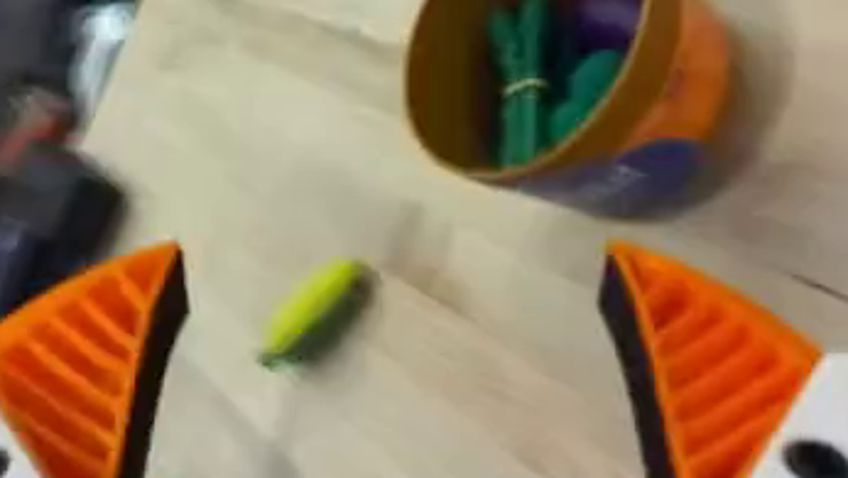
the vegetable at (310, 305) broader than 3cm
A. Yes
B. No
A.
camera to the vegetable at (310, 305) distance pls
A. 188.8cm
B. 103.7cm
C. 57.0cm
C.
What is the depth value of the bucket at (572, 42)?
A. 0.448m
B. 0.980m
A.
